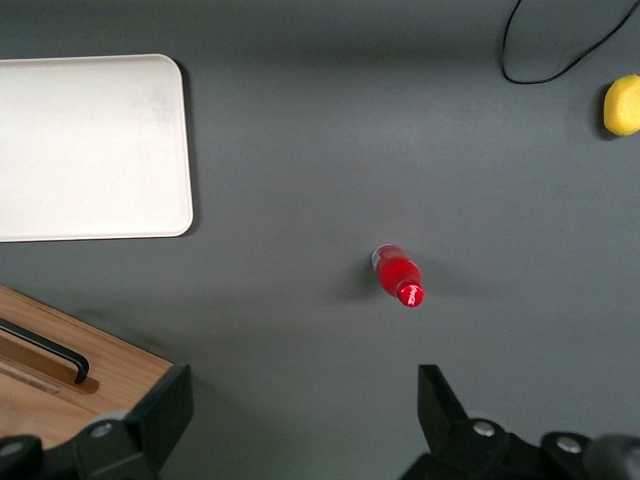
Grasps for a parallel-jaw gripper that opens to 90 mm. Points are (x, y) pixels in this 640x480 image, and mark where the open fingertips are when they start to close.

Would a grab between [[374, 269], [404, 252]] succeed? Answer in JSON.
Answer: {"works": false, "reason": "misses"}

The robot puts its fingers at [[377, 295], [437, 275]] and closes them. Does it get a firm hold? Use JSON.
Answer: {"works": true}

